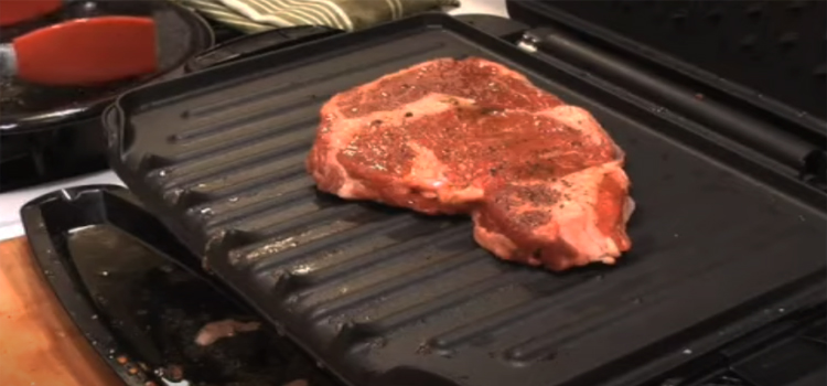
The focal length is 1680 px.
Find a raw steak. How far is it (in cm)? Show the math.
Pixel: (480, 159)
Endpoints: (323, 108), (632, 210)
Span in the image = sqrt((632 - 323)^2 + (210 - 108)^2) = 325 px
True span: about 18.5 cm
Distance = focal length * true span / span in the image = 1680 * 18.5 / 325 = 95.6 cm
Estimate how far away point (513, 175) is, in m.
0.939
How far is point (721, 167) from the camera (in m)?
0.977
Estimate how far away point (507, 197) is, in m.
0.915
